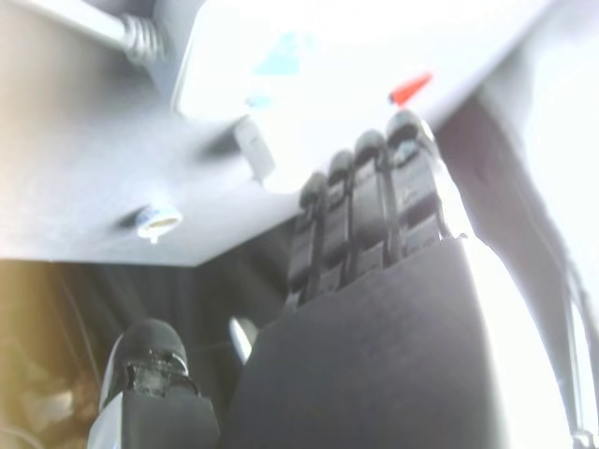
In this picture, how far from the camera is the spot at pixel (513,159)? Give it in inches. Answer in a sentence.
The range from the camera to the spot at pixel (513,159) is 22.0 inches.
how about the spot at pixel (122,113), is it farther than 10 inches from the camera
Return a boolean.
False
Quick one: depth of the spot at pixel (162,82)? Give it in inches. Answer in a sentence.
Seen from the camera, the spot at pixel (162,82) lies at a depth of 5.5 inches.
